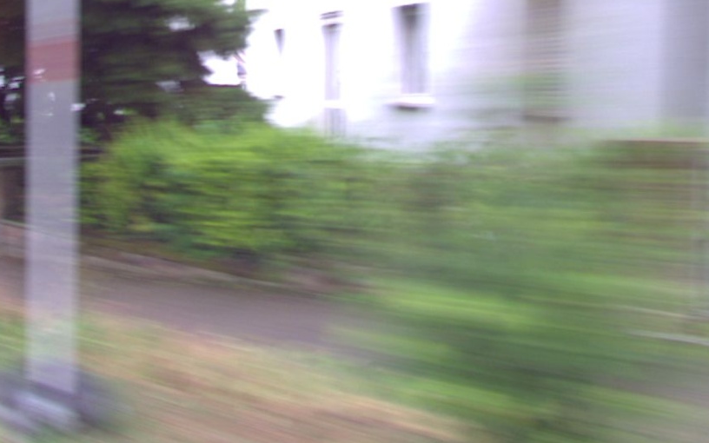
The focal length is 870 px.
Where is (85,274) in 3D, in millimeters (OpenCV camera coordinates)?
(-3042, 584, 9738)

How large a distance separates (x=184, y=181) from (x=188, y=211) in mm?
396

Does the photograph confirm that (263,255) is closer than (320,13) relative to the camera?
Yes

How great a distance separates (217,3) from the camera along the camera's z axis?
1051cm

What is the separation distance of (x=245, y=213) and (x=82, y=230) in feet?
10.2

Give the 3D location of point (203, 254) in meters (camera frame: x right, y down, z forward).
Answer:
(-1.57, 0.34, 9.01)

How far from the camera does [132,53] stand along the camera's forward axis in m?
10.4

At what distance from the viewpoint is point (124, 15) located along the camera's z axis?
33.0ft

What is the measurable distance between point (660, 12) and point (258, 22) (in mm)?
6037

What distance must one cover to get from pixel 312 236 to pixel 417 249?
3.51ft

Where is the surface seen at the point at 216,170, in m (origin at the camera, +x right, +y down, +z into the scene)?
(-1.41, -0.50, 8.78)

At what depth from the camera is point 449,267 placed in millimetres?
7461

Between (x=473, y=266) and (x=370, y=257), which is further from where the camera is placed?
(x=370, y=257)

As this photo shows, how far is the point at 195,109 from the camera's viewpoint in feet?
35.6

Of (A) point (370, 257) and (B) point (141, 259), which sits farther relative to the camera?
(B) point (141, 259)

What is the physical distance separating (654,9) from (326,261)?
3.60 metres

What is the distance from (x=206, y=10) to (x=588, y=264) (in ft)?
19.3

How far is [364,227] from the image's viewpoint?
7878 millimetres

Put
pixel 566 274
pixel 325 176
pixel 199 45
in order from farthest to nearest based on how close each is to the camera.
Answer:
pixel 199 45 > pixel 325 176 > pixel 566 274

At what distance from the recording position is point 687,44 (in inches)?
283

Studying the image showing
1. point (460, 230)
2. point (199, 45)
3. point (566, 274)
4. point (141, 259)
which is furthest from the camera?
point (199, 45)

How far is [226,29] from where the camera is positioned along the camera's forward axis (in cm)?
1096

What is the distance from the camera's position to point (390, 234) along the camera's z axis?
302 inches
